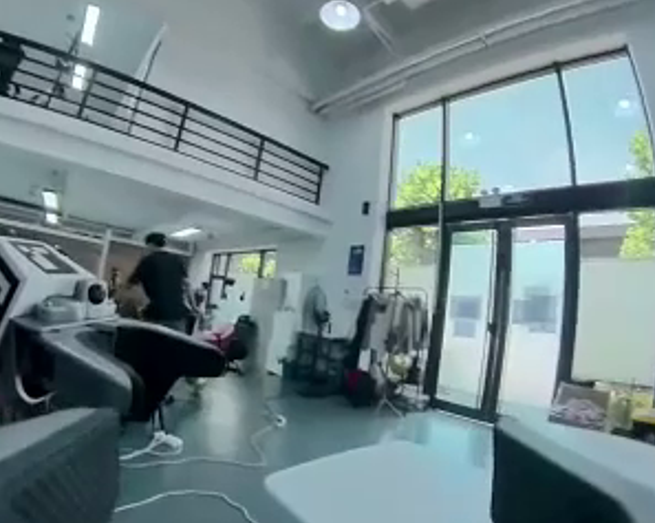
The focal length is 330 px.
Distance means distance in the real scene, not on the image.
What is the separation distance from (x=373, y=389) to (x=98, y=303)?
4.159m

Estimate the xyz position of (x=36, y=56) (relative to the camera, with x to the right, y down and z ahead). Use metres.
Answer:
(-3.545, -2.550, 2.837)

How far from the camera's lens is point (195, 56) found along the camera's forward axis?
416.6cm

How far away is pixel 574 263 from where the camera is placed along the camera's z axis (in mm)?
3186

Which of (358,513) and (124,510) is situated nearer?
(358,513)

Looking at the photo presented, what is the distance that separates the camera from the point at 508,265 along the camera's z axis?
12.296 ft

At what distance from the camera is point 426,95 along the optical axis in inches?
181.26

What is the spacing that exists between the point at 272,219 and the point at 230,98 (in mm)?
1946

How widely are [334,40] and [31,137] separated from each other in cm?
456.4

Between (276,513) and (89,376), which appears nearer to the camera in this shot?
(89,376)

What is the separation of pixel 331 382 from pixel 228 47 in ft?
16.882

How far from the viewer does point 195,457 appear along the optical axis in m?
2.137

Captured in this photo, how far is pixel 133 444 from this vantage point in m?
2.095

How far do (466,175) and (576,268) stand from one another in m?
1.822

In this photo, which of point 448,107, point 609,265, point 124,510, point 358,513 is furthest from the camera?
point 448,107

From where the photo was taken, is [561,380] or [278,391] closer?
[561,380]

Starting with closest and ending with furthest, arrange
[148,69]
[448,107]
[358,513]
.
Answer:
[358,513] < [148,69] < [448,107]

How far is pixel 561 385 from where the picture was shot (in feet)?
9.390

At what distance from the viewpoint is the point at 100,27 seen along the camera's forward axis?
3378mm

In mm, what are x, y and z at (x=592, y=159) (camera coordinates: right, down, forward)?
(2955, -1112, 3116)

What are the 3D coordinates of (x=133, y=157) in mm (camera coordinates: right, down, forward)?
(-2289, -1237, 3481)

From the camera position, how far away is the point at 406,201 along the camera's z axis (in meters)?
4.845

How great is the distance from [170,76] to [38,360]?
16.523 ft
